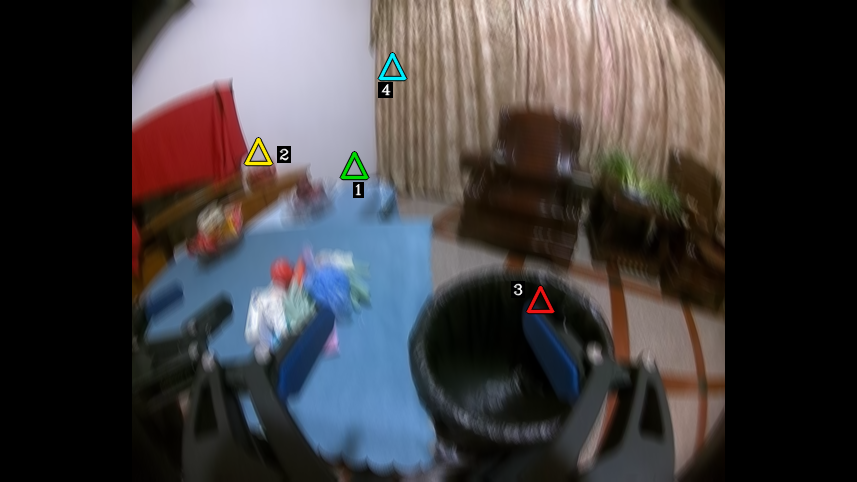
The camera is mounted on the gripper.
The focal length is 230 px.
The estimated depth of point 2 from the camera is 4.5 ft.
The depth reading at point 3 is 1.4 ft.
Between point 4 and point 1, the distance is 4.2 ft.
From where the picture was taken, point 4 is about 6.6 ft away.
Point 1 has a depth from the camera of 7.9 ft.
